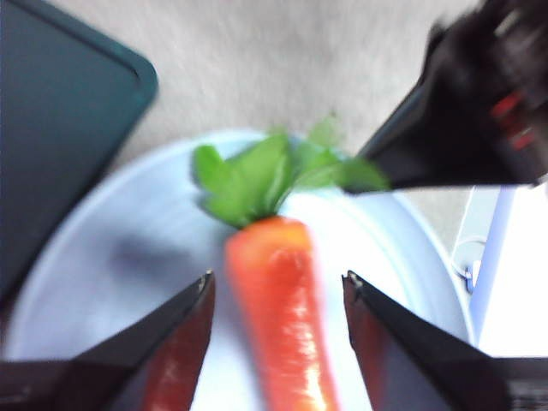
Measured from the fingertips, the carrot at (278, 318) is 0.7 in away.
